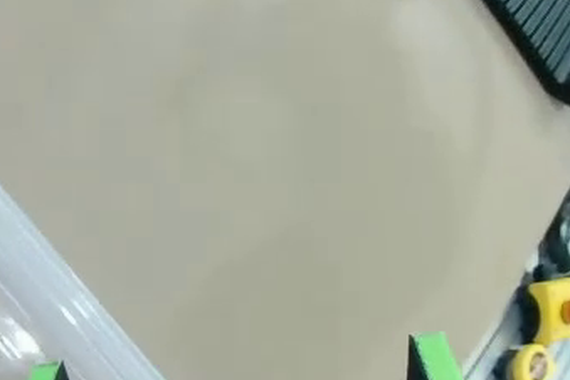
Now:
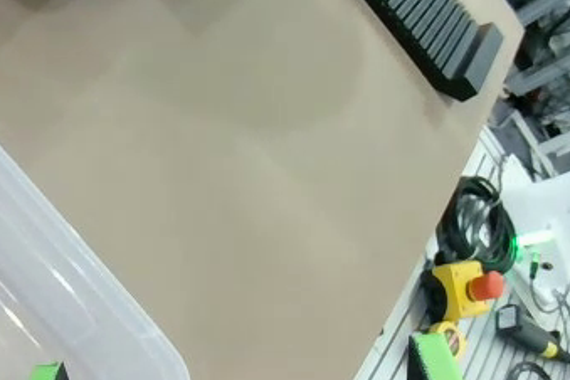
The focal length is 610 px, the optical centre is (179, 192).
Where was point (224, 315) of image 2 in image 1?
[281, 357]
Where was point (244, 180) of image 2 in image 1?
[318, 206]
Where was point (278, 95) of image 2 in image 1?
[364, 105]
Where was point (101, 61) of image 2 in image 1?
[161, 73]
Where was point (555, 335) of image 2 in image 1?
out of view
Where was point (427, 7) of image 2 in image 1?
out of view
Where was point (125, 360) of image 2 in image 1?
out of view
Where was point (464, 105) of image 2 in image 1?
out of view
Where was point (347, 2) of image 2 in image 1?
out of view
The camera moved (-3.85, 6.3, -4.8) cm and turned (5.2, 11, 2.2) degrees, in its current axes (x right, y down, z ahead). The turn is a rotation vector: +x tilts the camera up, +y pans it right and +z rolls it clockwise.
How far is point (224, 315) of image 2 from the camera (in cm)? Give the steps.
In image 1: (281, 357)
Lens distortion: too large to triangulate
Estimated depth ≈ 48.0 cm
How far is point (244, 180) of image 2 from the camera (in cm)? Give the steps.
In image 1: (318, 206)
Lens distortion: small
With the camera's turn undone = (318, 206) rotated by (-5.2, -11, -2.2) degrees = (200, 258)
Disparity in y = 258 - 180 = 78 px
Pixels from centre = 258 - 192 = 66 px
Depth = (focal length * move down - pixels from centre * move ahead) / disparity = (610 * 6.3 - 66 * (-4.8)) / 78 = (3843 - (-316.8)) / 78 = 4159.8 / 78 = 53.3 cm
